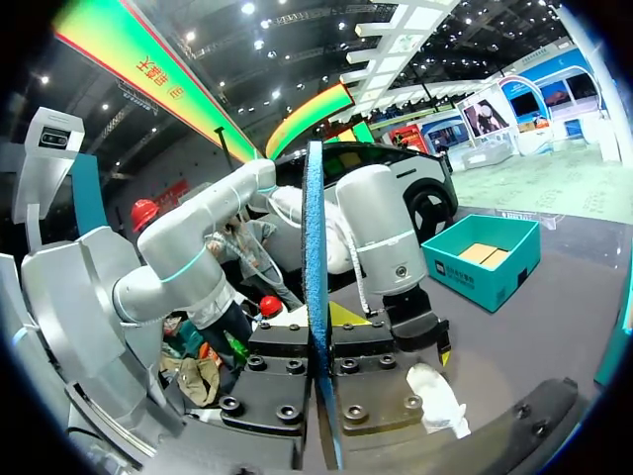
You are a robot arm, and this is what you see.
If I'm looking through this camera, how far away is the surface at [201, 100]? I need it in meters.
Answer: That's 4.402 m.
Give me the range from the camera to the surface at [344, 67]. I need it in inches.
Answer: Its depth is about 213.0 in.
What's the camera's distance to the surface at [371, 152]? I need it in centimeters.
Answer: The depth is 267.4 cm.
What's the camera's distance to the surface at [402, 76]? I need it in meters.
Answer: The camera is 5.992 m from the surface at [402, 76].
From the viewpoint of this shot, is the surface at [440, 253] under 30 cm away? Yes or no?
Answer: No
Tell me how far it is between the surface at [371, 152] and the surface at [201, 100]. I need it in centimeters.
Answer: I'd say 512.4 cm.
